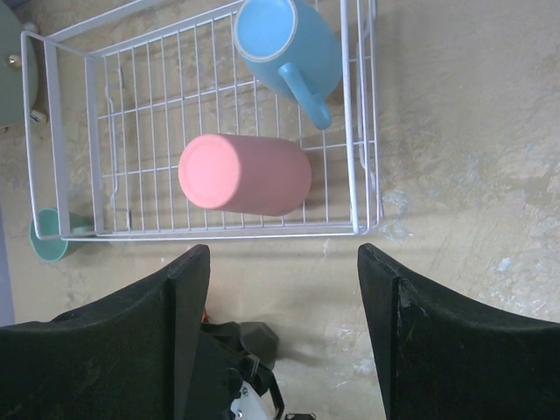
Prompt: Reading the picture upward from its lower edge, which comes last, the blue mug at x=288, y=47 or the pink tumbler at x=245, y=175?
Response: the blue mug

Prompt: If a banner gradually covered the image from the top down, which of the blue mug at x=288, y=47 or the pink tumbler at x=245, y=175 would be hidden first?
Response: the blue mug

